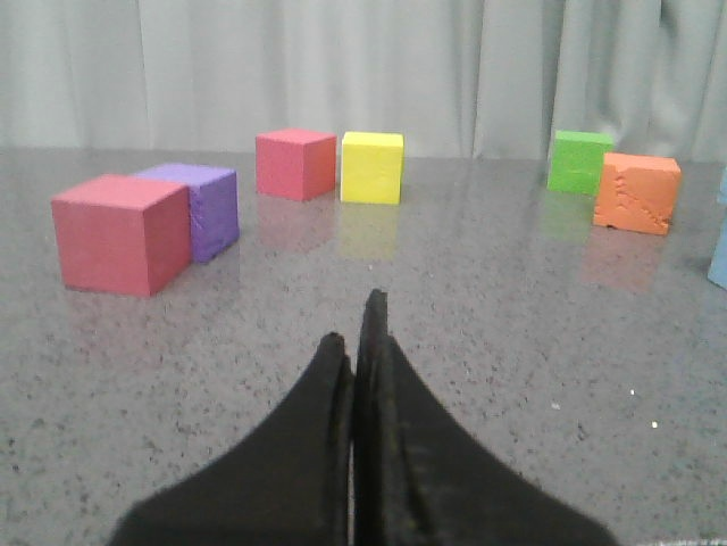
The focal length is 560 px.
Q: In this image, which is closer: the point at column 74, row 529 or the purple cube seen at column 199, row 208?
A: point at column 74, row 529
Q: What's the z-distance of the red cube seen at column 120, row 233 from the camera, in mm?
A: 338
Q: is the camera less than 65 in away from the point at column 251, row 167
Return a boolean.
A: True
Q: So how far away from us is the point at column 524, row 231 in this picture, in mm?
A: 502
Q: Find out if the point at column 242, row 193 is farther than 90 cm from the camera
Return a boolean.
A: False
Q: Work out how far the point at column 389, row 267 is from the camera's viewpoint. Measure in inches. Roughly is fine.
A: 16
